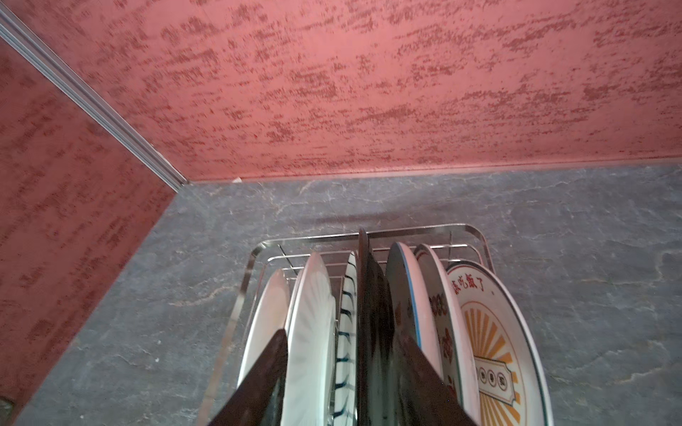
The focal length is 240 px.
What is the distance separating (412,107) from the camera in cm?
40.8

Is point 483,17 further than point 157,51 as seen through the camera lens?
No

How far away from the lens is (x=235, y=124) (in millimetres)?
530

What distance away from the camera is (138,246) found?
0.667 metres

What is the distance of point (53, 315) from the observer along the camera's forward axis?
0.513m

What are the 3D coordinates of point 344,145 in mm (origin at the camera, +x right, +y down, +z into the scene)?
(16, -122, 508)

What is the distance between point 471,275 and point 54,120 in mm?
827

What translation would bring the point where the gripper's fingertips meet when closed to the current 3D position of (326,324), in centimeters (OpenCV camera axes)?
(-0.8, 4.9, 12.2)

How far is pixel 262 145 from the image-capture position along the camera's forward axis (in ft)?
1.850

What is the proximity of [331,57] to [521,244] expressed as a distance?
392mm

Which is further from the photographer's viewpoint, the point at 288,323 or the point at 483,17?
the point at 483,17

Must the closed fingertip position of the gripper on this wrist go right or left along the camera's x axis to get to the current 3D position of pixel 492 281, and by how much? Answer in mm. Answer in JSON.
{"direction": "right", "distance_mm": 127}

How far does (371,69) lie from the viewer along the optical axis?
1.224 feet

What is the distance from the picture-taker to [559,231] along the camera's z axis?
35.0 cm

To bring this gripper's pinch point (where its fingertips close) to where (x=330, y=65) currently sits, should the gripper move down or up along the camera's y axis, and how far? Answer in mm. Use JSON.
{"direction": "up", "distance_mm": 262}

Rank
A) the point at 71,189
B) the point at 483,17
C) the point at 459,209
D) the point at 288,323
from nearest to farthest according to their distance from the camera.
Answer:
the point at 288,323, the point at 483,17, the point at 459,209, the point at 71,189

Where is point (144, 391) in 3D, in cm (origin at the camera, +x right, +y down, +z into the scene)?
(-31.6, 28.4, 39.3)

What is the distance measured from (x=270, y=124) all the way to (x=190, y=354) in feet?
1.393

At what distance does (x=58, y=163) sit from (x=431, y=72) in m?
0.774

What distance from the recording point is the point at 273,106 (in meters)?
0.469

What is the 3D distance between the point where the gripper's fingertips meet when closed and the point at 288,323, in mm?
91

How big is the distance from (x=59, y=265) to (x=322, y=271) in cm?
65.6

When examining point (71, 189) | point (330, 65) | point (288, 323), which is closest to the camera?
point (288, 323)

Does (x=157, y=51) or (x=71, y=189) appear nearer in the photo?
(x=157, y=51)

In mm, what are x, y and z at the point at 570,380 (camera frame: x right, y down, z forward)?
(257, 178, 262)

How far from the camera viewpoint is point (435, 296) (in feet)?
0.564

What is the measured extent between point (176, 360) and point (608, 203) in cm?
72.2
